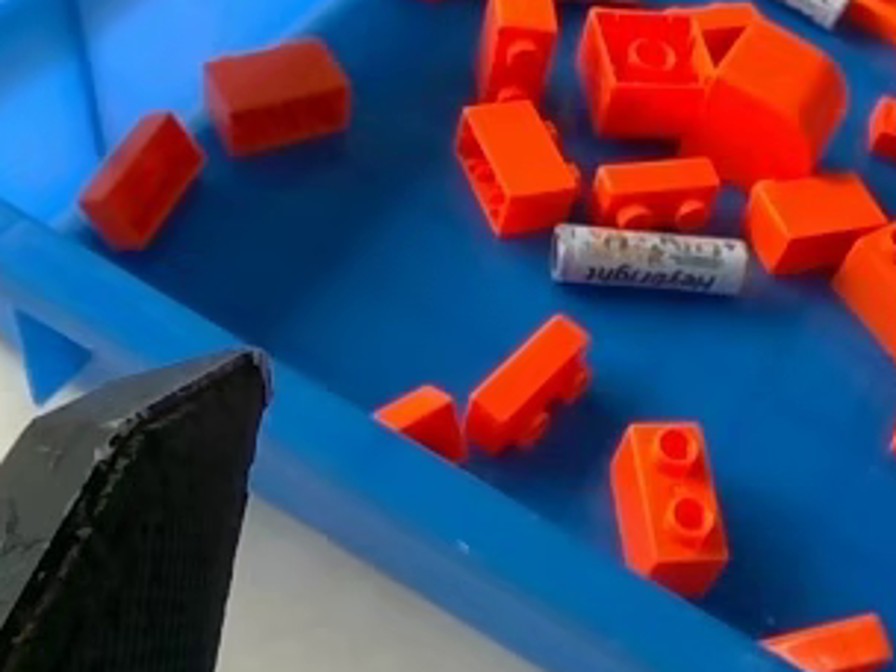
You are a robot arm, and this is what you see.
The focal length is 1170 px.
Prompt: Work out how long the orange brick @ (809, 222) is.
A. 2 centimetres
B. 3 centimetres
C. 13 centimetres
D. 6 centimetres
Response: B

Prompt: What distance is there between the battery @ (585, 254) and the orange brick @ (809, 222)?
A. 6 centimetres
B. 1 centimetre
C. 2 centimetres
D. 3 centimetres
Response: A

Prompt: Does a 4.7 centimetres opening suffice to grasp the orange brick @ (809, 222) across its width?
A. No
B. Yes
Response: B

